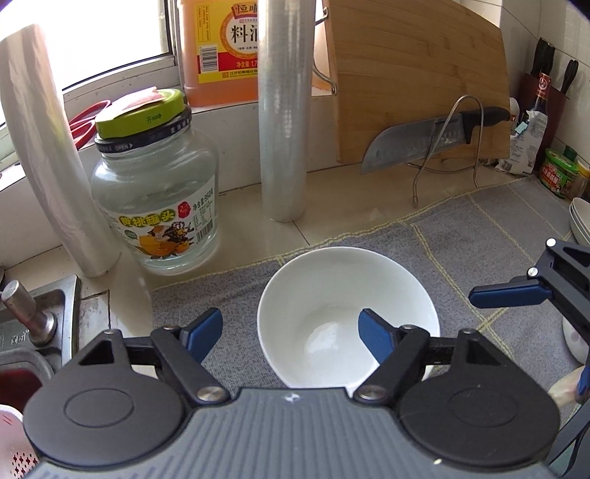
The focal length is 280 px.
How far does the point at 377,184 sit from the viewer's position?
34.9 cm

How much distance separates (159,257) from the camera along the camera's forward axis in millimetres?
217

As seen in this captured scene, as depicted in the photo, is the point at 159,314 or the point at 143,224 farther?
the point at 159,314

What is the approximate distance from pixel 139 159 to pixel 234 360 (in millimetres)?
159

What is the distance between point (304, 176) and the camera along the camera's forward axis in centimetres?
27.3

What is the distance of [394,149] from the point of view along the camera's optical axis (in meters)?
0.278

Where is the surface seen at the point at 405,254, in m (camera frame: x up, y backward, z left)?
(-0.007, -0.254, -0.110)

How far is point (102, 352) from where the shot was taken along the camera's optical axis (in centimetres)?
7.7

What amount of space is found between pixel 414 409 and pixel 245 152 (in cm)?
30.7

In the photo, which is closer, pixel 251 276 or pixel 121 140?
pixel 121 140

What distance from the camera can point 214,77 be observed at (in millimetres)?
239

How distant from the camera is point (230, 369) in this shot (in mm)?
179

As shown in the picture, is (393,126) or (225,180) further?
(225,180)

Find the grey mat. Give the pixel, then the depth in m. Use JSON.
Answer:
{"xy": [479, 228], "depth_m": 0.292}

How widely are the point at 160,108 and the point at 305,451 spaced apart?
0.196 meters

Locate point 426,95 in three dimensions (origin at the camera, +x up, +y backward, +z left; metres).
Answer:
(0.183, -0.266, -0.162)

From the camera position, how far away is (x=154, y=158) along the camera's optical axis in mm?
171

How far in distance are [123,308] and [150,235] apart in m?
0.077
